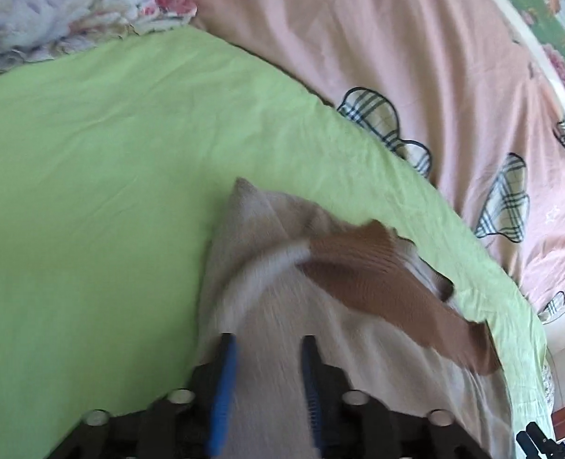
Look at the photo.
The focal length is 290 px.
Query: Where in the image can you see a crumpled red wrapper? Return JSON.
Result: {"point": null}
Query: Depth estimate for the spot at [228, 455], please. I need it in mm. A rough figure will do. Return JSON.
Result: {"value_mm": 91}
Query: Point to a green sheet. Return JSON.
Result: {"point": [64, 188]}
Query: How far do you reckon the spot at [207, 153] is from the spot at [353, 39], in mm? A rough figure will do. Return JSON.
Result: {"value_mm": 281}
